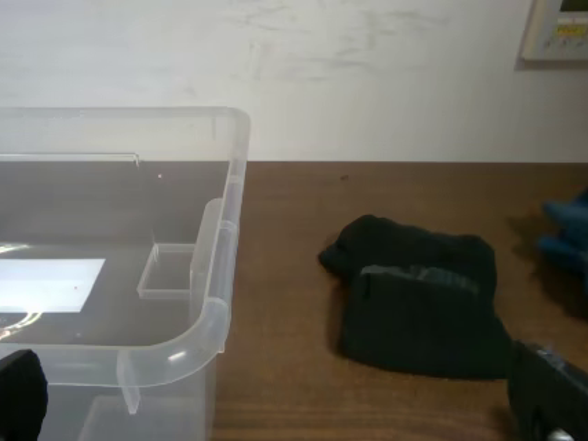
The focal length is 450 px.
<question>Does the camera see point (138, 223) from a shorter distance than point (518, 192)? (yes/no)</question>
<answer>Yes</answer>
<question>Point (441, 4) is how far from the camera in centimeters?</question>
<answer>Approximately 55.1 centimeters</answer>
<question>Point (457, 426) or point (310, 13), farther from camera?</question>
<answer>Point (310, 13)</answer>
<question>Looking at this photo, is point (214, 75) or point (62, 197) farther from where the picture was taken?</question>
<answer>Point (214, 75)</answer>
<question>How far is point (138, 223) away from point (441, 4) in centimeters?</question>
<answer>Approximately 44.3 centimeters</answer>
